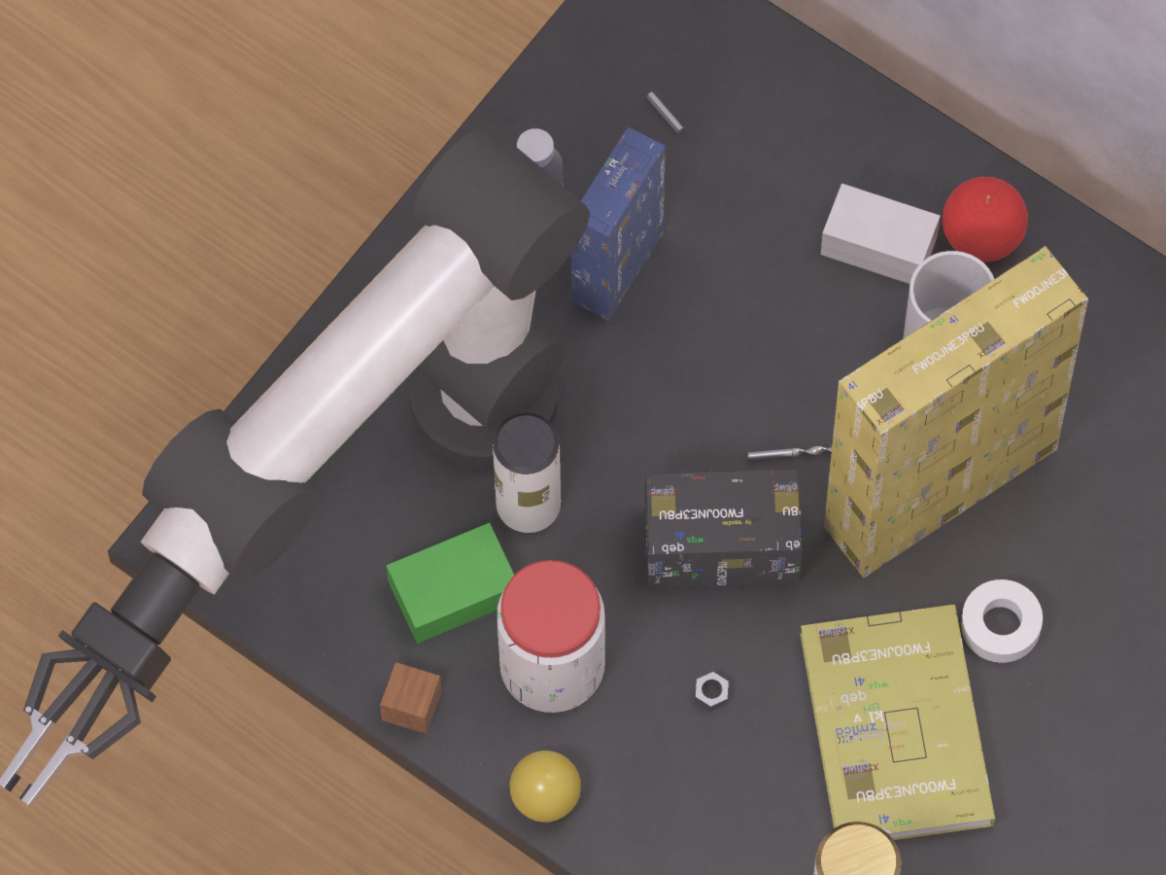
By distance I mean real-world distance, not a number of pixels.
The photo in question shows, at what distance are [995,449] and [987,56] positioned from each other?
0.384 metres

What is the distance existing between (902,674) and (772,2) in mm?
688

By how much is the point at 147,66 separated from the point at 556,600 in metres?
1.309

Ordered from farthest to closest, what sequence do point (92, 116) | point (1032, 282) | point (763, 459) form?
point (92, 116) > point (763, 459) > point (1032, 282)

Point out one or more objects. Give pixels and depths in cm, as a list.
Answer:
- jar [551,636]: 394.1 cm

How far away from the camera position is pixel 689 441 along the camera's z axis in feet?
13.622

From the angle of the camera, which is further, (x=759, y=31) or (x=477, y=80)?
(x=477, y=80)

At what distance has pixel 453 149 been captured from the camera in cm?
385.2

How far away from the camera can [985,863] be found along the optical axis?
400.8cm

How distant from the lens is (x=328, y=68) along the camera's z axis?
5085mm

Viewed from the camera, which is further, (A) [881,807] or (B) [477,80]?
(B) [477,80]

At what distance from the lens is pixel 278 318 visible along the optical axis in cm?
497.7

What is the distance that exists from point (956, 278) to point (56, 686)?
3.697ft

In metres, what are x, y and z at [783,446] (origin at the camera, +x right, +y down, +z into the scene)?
(0.166, 0.008, 4.150)

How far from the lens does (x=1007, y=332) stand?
386.0cm

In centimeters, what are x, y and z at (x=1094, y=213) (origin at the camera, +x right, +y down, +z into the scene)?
(43.1, -18.8, 423.1)

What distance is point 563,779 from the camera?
398.2 centimetres

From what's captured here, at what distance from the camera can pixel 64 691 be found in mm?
3911
